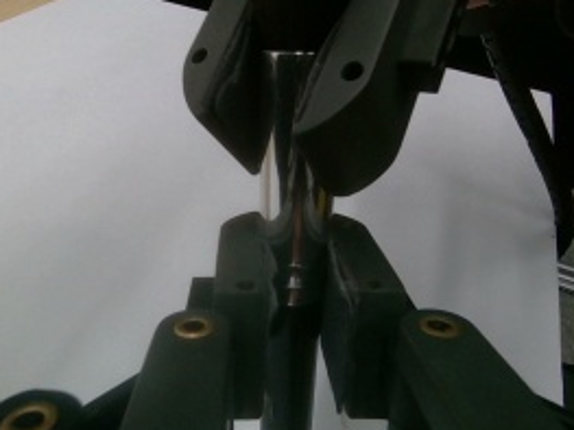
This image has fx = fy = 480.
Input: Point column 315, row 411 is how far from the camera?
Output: about 0.192 meters
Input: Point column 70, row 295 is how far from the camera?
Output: about 0.215 meters
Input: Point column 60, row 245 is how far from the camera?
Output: about 0.237 meters
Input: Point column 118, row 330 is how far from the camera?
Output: about 0.205 meters
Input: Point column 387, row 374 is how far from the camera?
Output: about 0.077 meters
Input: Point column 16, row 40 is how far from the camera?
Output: about 0.406 meters
